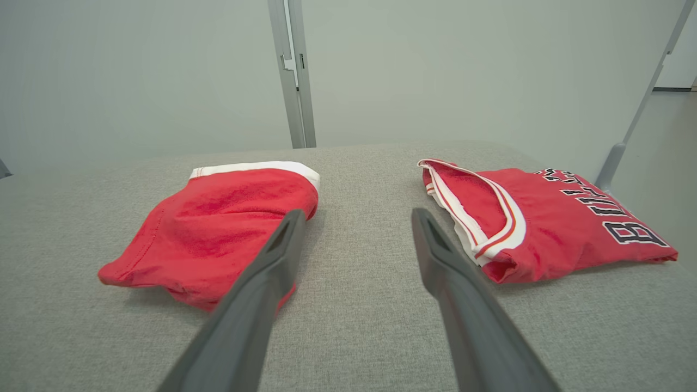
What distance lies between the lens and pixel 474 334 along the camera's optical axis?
0.199 feet

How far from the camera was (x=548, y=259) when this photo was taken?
0.220 metres

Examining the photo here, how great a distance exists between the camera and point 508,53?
631mm

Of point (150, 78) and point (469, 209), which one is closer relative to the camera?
point (469, 209)

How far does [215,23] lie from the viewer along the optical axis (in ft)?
1.931

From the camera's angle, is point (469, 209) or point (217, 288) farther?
point (469, 209)

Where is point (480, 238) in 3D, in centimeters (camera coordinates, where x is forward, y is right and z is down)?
(23.6, 11.8, 4.0)

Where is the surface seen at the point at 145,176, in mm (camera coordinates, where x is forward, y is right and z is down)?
(405, -311, -26)

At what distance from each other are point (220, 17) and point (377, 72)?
0.374 metres

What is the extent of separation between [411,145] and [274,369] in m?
0.401

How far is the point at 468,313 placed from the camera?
65mm

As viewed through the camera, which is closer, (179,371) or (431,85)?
(179,371)

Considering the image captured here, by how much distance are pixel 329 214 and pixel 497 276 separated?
175 mm

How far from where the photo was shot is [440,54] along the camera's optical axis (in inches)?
24.92

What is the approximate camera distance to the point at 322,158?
1.441 ft

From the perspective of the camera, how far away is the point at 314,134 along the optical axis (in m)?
0.732

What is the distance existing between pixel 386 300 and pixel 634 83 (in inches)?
36.24
